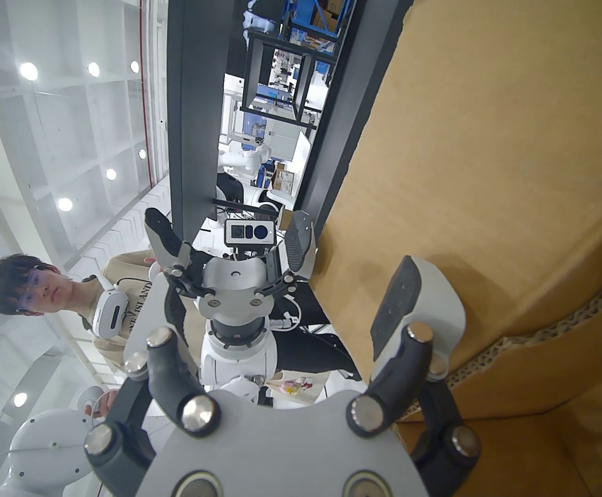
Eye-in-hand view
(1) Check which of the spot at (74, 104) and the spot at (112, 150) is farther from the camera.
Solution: The spot at (112, 150).
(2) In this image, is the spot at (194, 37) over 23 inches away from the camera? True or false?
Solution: False.
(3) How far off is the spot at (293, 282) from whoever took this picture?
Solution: 8.0 inches.
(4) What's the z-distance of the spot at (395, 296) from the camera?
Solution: 3.5 inches.
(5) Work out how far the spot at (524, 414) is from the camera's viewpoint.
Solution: 6.1 inches.
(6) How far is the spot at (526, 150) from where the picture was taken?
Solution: 2.9 inches.
